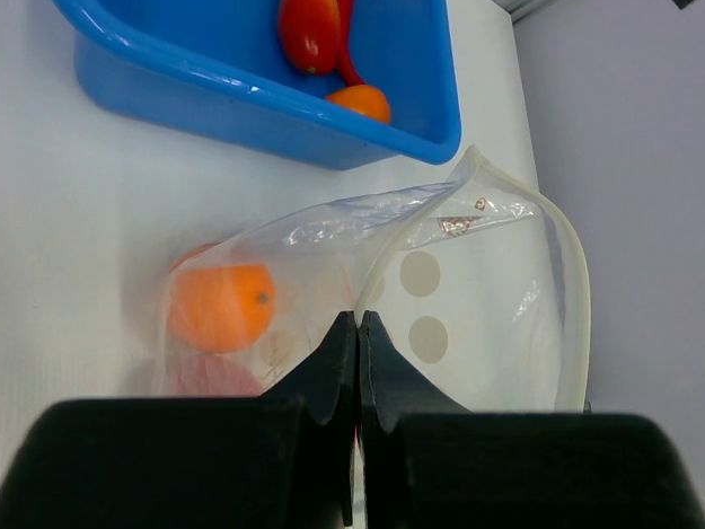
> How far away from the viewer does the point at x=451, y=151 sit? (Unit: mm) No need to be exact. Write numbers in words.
Three hundred seventy-five millimetres.
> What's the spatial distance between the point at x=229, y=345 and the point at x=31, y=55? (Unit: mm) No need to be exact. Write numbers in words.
Two hundred forty-nine millimetres.
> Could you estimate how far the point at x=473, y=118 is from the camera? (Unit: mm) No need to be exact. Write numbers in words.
Six hundred fifty-two millimetres.
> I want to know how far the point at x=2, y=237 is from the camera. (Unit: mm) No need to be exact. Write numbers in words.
Two hundred sixty-seven millimetres.
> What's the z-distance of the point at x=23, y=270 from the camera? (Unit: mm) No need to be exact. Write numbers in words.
Two hundred seventy-one millimetres.
